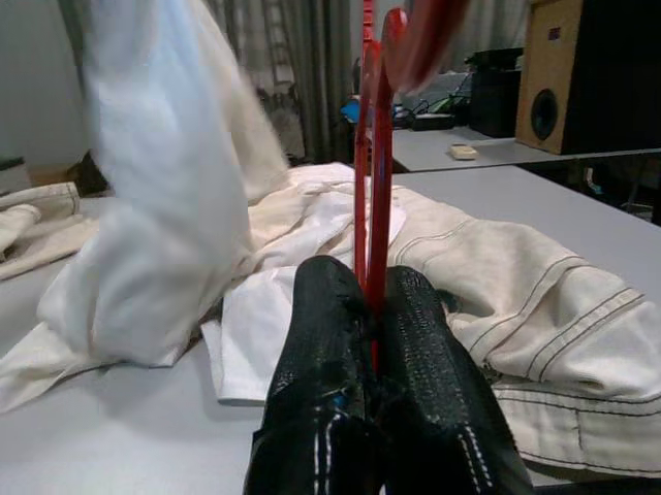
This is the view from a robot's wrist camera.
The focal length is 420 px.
Tell me how far into the scene the spot at (593, 281) sits, measured from the camera. No need to be exact. Answer in a sentence.
Answer:
The depth is 9 in.
Tell me how far into the scene the spot at (119, 96) sits, measured from the camera. No need to be exact. Answer in a sentence.
Answer:
The depth is 11 in.
Tell me how far into the scene the spot at (53, 449) sits, measured from the camera. No need to be exact. Answer in a sentence.
Answer:
The depth is 10 in.
Tell me how far into the scene the spot at (241, 434) sits, measured from the camera. No need to be exact. Answer in a sentence.
Answer:
The depth is 10 in.
Tell me how far into the scene the spot at (518, 161) sits, measured from the camera. No need to be exact. Answer in a sentence.
Answer:
The depth is 35 in.
